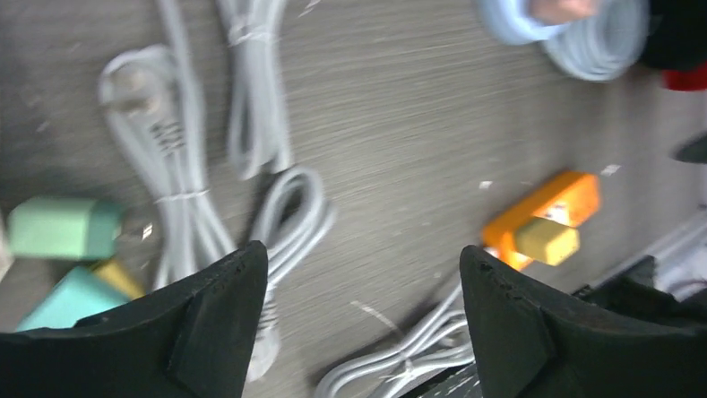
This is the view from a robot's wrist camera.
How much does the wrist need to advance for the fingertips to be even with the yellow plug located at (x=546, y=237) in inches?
4.9 in

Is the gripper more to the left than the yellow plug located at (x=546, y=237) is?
yes

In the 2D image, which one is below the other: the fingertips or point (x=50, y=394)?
point (x=50, y=394)

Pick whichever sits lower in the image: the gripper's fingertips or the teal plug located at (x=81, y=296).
the teal plug located at (x=81, y=296)

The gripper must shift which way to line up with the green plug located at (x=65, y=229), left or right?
left

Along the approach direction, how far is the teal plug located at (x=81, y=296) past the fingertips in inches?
0.4 in

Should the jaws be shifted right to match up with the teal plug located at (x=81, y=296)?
no

